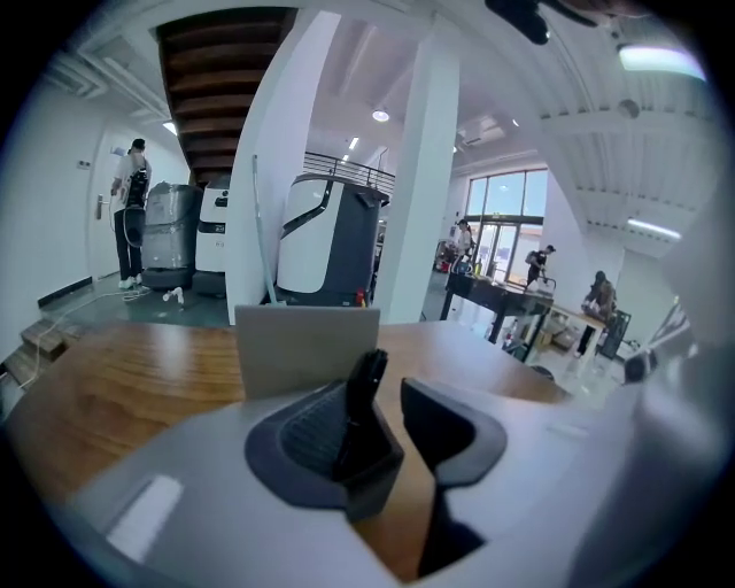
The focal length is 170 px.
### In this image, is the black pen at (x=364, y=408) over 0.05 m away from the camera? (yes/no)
Yes.

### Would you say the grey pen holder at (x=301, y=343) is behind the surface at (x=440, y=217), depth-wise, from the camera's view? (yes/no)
No.

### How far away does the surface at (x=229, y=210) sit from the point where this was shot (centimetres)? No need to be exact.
67

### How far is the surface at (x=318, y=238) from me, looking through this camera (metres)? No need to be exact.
1.08

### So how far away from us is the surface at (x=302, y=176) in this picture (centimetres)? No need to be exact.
100

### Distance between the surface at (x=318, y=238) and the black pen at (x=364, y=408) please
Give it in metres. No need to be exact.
1.12

